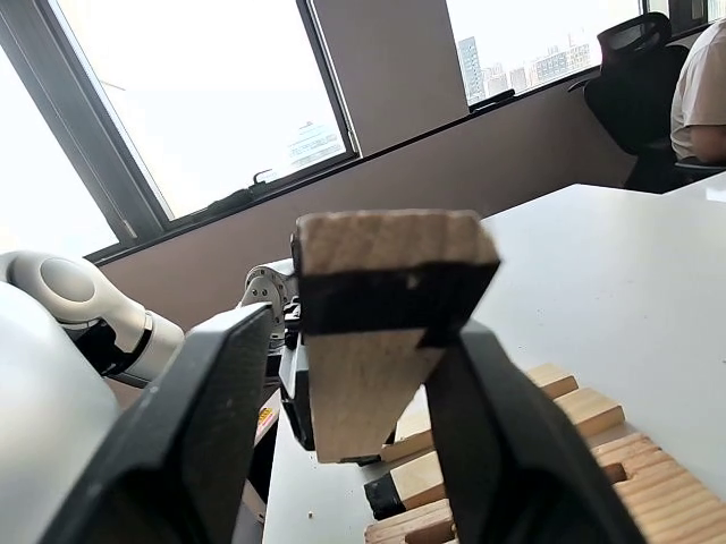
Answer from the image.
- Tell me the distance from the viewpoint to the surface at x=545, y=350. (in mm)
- The depth is 414 millimetres.
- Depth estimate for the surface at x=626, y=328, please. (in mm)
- Roughly 397 millimetres from the viewpoint.
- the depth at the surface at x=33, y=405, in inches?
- 9.0 inches from the camera.
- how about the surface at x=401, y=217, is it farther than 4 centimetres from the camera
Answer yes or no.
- yes
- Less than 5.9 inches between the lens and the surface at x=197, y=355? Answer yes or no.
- yes
